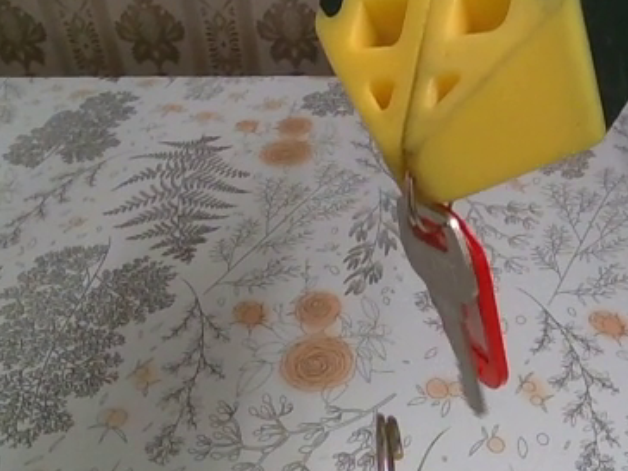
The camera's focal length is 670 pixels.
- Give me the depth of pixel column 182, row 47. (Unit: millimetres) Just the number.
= 697
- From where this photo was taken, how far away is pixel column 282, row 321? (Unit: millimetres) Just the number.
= 385
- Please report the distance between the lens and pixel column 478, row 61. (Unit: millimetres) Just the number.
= 110
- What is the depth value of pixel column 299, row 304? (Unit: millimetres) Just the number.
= 394
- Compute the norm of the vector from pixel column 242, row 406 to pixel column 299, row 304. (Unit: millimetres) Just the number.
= 77
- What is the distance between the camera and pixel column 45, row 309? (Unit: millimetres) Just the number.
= 410
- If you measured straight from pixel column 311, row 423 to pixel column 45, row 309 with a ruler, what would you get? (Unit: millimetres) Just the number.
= 184
